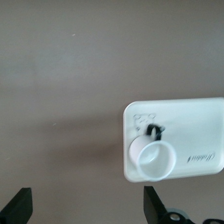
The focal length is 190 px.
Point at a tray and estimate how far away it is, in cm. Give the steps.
Position in the image: (197, 127)
Endpoints: (175, 100), (178, 177)
Apparent size = √((178 − 175)² + (177 − 100)²) = 77 px
Physical size ≈ 22.4 cm
Depth = focal length × physical size / apparent size = 190 × 22.4 / 77 = 55.3 cm
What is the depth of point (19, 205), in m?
0.127
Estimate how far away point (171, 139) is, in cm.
52.5
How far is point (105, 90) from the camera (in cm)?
48.0
